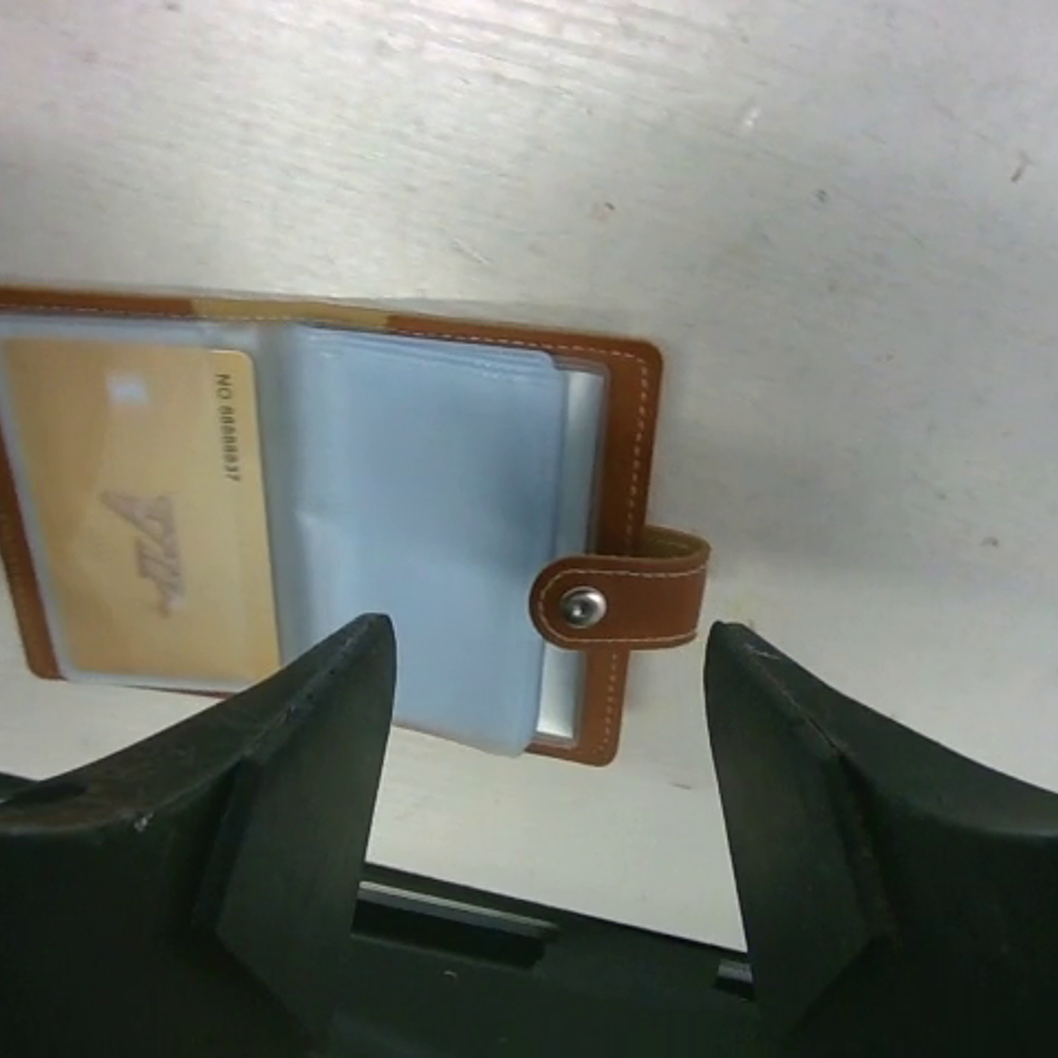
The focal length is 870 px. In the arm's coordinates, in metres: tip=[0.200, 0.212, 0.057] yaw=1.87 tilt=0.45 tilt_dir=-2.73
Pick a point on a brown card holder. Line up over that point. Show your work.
Brown card holder: pixel (620, 600)
Spot straight below the gripper: (556, 563)
Offset right in the image ≈ 0.013 m
Offset up in the image ≈ -0.007 m
Image right, in the arm's axes = (cos(yaw), sin(yaw)) = (cos(1.87), sin(1.87)) = (-0.295, 0.956)
Image up, in the arm's axes = (-sin(yaw), cos(yaw)) = (-0.956, -0.295)
Move = offset right · image right + offset up · image up = 0.013 · (-0.295, 0.956) + (-0.007) · (-0.956, -0.295) = (0.003, 0.014) m
New position = tip + move = (0.200, 0.212) + (0.003, 0.014) = (0.203, 0.226) m
Length of the move = √(0.003² + 0.014²) = 0.014 m
Lined up before the move (within 0.02 m)? 0.014 < 0.02, so yes
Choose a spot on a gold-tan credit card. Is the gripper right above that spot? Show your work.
Gold-tan credit card: pixel (135, 439)
Spot straight below the gripper: (556, 563)
Offset right in the image ≈ -0.098 m
Offset up in the image ≈ 0.016 m
Image right, in the arm's axes = (cos(yaw), sin(yaw)) = (cos(1.87), sin(1.87)) = (-0.295, 0.956)
Image up, in the arm's axes = (-sin(yaw), cos(yaw)) = (-0.956, -0.295)
Move = offset right · image right + offset up · image up = -0.098 · (-0.295, 0.956) + 0.016 · (-0.956, -0.295) = (0.014, -0.098) m
New position = tip + move = (0.200, 0.212) + (0.014, -0.098) = (0.214, 0.114) m
Length of the move = √(0.014² + (-0.098)²) = 0.099 m
Lined up (within 0.02 m)? 0.099 ≥ 0.02, so no
